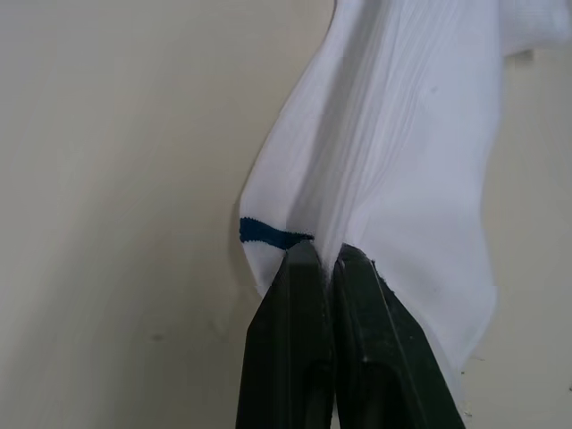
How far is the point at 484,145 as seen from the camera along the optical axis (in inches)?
5.15

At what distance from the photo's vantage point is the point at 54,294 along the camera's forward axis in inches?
4.16

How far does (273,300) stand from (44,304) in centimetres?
8.0

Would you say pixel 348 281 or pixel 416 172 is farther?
pixel 416 172

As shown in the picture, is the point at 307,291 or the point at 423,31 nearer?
the point at 307,291

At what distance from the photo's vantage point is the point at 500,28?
14.3 centimetres

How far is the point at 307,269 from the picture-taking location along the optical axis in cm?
7.4

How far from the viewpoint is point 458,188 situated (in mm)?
122

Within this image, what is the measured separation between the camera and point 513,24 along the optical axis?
14.4 centimetres

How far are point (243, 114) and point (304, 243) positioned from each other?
0.063 m

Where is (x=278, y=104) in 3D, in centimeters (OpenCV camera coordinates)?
(-0.3, -4.1, 13.2)

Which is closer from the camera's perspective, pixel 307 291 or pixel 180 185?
pixel 307 291

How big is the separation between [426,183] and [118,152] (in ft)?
0.347

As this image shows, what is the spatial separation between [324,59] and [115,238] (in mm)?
98

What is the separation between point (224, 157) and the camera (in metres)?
0.123

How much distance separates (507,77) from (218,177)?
136 mm

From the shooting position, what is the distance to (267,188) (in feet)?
0.376

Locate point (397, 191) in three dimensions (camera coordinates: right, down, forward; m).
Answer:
(0.035, -0.007, 0.113)

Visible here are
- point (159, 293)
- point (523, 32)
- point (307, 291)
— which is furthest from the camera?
point (523, 32)

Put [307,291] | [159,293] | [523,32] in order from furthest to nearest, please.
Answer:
[523,32] > [159,293] > [307,291]

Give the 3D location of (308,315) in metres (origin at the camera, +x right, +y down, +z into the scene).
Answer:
(0.004, 0.018, 0.063)

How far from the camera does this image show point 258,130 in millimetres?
127
